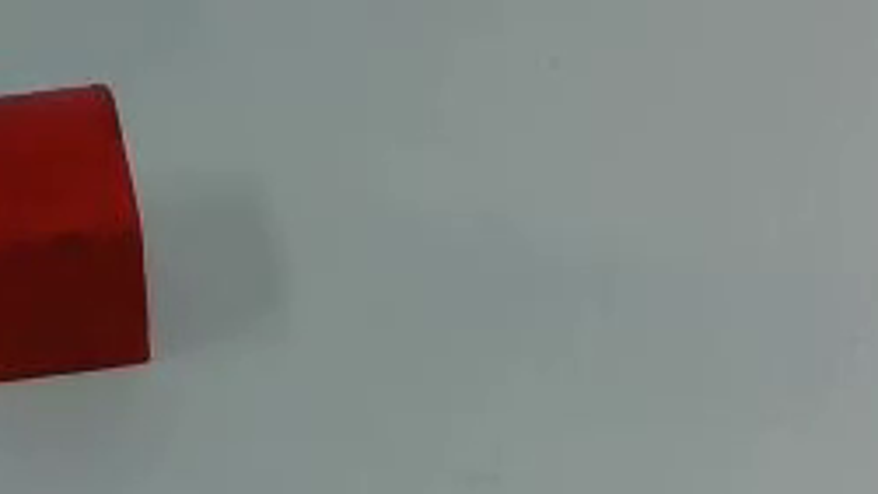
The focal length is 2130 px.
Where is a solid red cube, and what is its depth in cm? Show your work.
Pixel: (29, 194)
Edges: (19, 98), (53, 373)
Apparent size = sqrt((53 - 19)^2 + (373 - 98)^2) = 277 px
Actual size ≈ 6.6 cm
Depth = focal length * actual size / apparent size = 2130 * 6.6 / 277 = 50.8 cm
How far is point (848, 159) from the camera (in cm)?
55.4
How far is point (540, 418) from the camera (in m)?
0.502
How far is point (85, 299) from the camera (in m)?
0.495
